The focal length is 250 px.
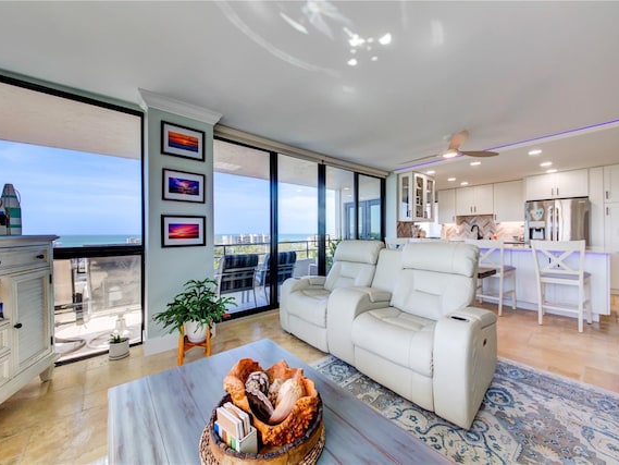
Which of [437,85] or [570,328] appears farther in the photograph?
[570,328]

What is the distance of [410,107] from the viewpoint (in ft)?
8.50

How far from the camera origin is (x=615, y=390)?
1786 mm

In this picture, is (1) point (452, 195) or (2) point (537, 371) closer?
(2) point (537, 371)

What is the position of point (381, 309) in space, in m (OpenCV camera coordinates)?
(0.61, 0.66, 2.15)

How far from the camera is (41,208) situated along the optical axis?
218 centimetres

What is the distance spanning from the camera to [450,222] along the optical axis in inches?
276

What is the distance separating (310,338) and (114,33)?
2720mm

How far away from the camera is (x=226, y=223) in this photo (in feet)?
10.9

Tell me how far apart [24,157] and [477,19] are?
3556 millimetres

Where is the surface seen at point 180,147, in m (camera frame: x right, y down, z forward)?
(-1.31, -0.86, 2.54)

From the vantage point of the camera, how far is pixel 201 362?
1454 mm

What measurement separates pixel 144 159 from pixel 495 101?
3.49 m

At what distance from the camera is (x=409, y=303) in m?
2.13

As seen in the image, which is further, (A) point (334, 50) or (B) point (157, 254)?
(B) point (157, 254)

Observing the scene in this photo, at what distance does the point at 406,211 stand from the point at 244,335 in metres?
4.15

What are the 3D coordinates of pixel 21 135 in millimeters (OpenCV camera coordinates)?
(-3030, -1018, 2635)

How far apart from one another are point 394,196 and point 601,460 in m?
4.62

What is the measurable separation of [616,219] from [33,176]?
820 cm

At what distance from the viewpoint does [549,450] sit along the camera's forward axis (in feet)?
4.32

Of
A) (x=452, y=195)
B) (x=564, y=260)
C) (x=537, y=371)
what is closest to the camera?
(x=537, y=371)

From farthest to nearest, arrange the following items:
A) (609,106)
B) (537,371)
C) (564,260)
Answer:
(564,260), (609,106), (537,371)

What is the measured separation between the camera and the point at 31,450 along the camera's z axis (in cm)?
132
